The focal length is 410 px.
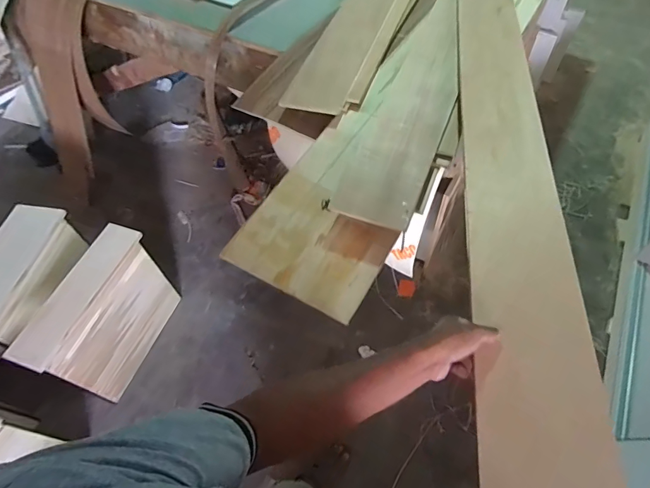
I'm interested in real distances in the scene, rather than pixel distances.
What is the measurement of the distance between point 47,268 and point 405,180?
1.364 metres

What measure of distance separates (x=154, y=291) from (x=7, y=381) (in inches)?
26.19

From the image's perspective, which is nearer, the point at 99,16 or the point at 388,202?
the point at 388,202

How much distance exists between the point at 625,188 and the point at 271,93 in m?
1.856

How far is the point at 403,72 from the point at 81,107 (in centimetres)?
170.4

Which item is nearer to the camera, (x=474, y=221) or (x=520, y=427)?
(x=520, y=427)

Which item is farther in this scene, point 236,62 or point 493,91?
point 236,62

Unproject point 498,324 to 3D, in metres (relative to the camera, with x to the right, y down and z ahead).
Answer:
(0.259, 0.120, 0.596)

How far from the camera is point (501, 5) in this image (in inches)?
49.31

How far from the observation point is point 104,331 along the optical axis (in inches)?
57.15

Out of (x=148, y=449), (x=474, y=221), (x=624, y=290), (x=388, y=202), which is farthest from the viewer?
(x=624, y=290)

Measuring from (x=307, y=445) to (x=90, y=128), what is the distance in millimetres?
2266

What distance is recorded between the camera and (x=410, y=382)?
506 millimetres

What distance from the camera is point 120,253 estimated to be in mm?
1416

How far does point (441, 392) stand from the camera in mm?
1498

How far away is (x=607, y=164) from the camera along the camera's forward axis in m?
2.048

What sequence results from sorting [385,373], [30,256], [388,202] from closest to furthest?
[385,373] < [388,202] < [30,256]

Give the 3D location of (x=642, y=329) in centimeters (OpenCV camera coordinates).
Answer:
(119.3, 32.1, 148.2)

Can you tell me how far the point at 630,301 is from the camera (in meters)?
1.576

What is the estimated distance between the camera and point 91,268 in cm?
139.0

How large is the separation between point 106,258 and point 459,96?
1218mm

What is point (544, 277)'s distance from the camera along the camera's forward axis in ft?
2.069

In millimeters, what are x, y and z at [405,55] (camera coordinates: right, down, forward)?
(243, -561, 1205)
